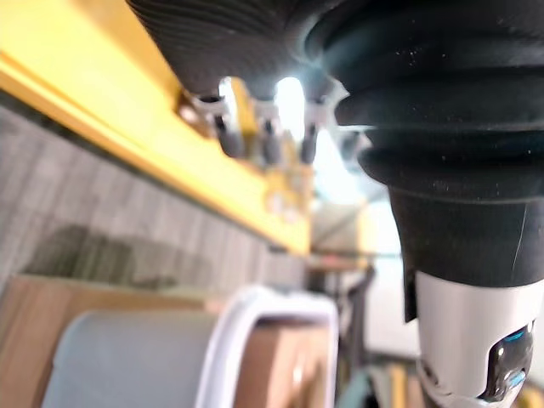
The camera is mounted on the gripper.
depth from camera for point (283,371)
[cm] 28.7 cm
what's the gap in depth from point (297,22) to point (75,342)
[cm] 27.8 cm
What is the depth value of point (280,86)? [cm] 9.6 cm
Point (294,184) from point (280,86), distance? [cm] 86.7 cm
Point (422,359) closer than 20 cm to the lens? Yes
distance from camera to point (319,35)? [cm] 6.5 cm
